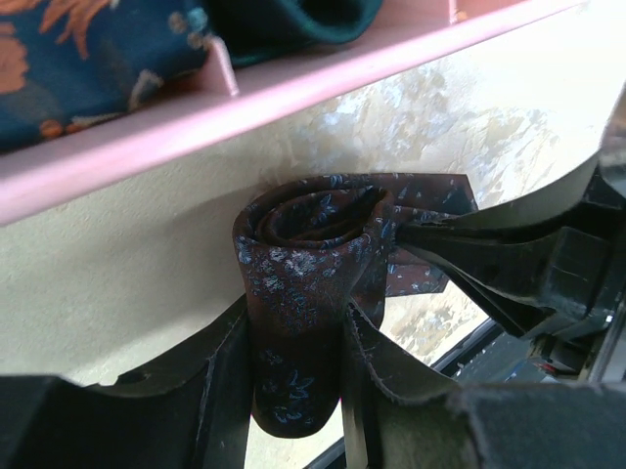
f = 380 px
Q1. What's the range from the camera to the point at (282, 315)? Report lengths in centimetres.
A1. 10.7 centimetres

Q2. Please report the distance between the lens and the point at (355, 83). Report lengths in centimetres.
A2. 7.6 centimetres

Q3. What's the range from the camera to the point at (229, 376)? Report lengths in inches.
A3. 3.2 inches

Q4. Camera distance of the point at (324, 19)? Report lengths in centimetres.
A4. 8.1 centimetres

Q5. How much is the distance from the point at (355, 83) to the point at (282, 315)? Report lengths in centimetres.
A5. 6.4 centimetres

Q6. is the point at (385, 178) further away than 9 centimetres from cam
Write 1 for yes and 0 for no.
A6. 1

